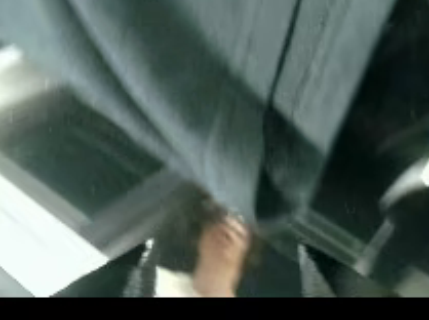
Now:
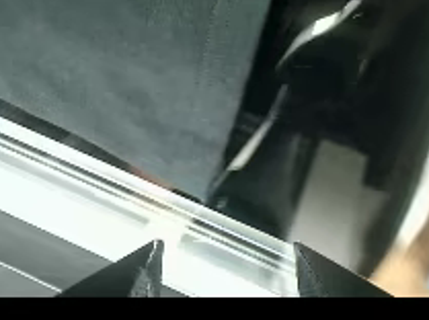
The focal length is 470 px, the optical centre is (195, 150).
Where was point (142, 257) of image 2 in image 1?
on the gripper
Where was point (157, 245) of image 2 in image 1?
on the gripper
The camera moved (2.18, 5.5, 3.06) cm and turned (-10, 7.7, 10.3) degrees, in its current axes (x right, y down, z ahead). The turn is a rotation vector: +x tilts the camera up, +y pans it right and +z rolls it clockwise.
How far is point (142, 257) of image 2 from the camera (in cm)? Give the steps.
Match in image 1: it moves with the camera, so can't triangulate
Depth by eye ~ 16.9 cm
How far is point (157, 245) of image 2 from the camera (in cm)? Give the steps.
Match in image 1: it moves with the camera, so can't triangulate
Depth by eye ~ 18.6 cm
